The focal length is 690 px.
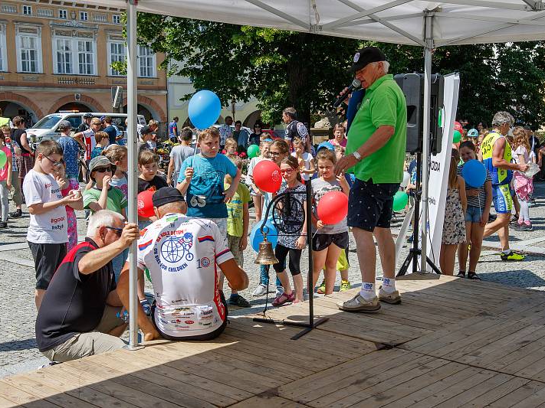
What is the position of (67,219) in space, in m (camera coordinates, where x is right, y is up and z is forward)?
(-2.01, -0.15, 6.76)

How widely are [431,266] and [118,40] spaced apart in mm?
41286

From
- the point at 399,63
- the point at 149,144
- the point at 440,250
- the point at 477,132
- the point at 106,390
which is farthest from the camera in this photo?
the point at 399,63

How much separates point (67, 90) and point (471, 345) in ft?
136

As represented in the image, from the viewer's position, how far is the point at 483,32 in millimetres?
7576

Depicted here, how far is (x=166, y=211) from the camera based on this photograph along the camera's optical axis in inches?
192

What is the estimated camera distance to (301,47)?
75.7 feet

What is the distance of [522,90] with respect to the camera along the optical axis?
27535mm

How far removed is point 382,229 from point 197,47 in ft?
63.4

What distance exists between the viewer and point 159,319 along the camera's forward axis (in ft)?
15.4

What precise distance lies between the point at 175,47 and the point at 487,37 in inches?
684

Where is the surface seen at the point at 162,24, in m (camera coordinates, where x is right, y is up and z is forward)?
(-3.82, 6.28, 24.10)

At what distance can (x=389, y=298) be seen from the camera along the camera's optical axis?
574 centimetres

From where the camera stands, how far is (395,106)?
5.15m

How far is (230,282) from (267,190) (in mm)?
2928

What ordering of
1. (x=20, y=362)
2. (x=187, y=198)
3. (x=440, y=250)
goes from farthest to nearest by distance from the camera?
(x=440, y=250), (x=187, y=198), (x=20, y=362)

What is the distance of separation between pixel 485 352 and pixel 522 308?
4.31ft

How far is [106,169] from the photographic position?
22.9 feet

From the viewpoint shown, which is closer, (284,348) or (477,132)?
(284,348)

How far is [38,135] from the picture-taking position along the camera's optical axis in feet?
83.0

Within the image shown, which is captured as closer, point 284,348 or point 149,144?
point 284,348

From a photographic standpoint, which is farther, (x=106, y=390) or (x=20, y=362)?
(x=20, y=362)

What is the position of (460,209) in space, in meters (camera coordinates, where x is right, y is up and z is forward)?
(2.29, -0.07, 8.40)
